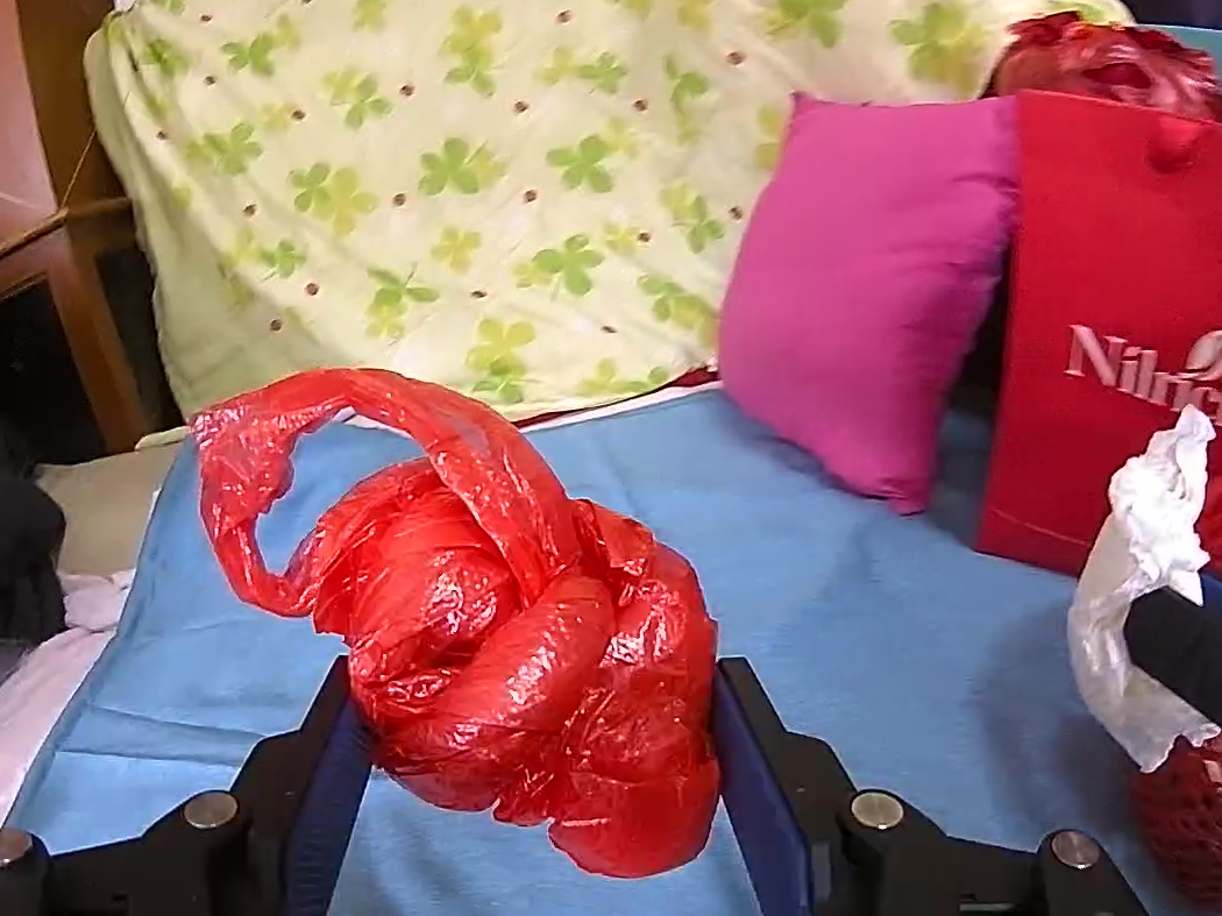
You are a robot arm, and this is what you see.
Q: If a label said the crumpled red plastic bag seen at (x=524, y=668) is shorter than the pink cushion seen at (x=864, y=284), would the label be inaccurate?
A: No.
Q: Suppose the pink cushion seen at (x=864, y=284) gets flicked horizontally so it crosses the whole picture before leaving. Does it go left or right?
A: Left.
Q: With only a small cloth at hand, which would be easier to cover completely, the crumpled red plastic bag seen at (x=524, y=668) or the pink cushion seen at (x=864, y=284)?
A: The crumpled red plastic bag.
